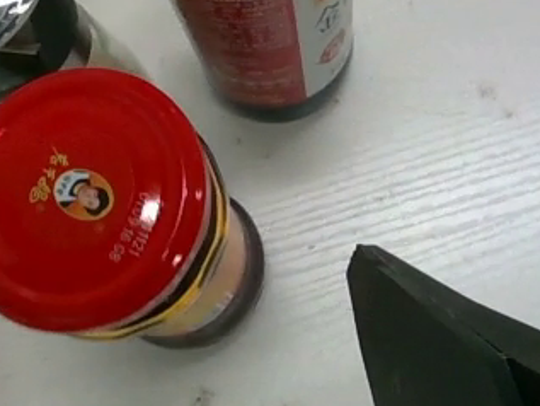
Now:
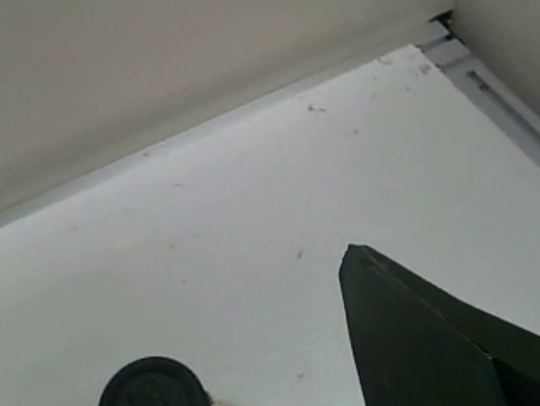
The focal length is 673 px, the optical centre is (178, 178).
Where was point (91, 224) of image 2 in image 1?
out of view
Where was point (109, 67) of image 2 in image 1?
out of view
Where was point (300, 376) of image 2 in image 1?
out of view
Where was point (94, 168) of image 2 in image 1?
out of view
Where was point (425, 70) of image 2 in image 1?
out of view
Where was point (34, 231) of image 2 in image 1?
out of view
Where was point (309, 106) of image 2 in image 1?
out of view
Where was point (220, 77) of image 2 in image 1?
out of view
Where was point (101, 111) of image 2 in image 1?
out of view
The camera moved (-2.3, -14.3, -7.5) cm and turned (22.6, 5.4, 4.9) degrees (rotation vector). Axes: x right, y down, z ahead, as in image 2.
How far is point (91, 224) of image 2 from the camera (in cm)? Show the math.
In image 1: out of view, so can't triangulate
Estimated depth ≈ 53.1 cm
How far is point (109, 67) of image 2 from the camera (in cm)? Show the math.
In image 1: out of view, so can't triangulate
Estimated depth ≈ 50.3 cm
